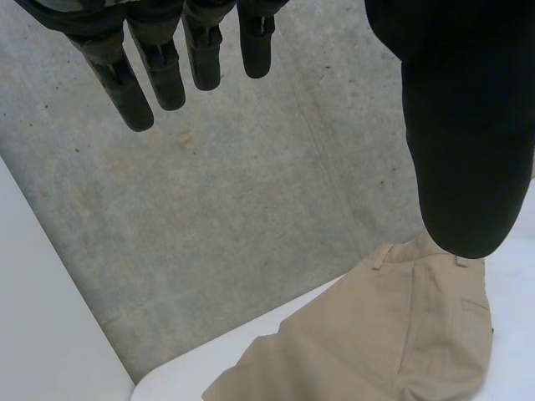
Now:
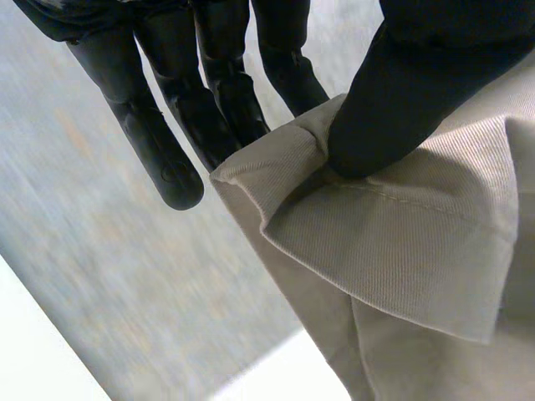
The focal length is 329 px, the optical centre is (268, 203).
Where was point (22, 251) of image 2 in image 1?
[31, 172]
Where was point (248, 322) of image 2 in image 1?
[243, 279]
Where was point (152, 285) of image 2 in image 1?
[152, 226]
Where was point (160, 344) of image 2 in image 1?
[154, 285]
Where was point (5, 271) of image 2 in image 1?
[14, 189]
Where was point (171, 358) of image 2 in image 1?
[163, 300]
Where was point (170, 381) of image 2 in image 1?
[158, 321]
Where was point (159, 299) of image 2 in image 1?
[157, 241]
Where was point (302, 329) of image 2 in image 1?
[296, 295]
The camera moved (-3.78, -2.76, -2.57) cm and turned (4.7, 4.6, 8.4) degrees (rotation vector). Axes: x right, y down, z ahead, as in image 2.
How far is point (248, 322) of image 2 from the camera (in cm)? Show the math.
In image 1: (243, 279)
Lens distortion: small
Without the rotation = (243, 279) rotated by (-4.7, -4.6, -8.4) degrees = (229, 314)
Shift in x = 229 - 248 = -19 px
Pixels from centre = 229 - 268 = -39 px
Depth = (focal length × move right - pixels from centre × move ahead) / shift = (329 × (-3.78) - (-39) × (-2.57)) / (-19) = (-1243.62 - 100.23) / (-19) = -1343.85 / (-19) = 70.7 cm
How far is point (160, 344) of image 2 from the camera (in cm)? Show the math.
In image 1: (154, 285)
Lens distortion: small
Without the rotation = (154, 285) rotated by (-4.7, -4.6, -8.4) degrees = (136, 336)
Shift in x = 136 - 160 = -24 px
Pixels from centre = 136 - 268 = -132 px
Depth = (focal length × move right - pixels from centre × move ahead) / shift = (329 × (-3.78) - (-132) × (-2.57)) / (-24) = (-1243.62 - 339.24) / (-24) = -1582.86 / (-24) = 66.0 cm
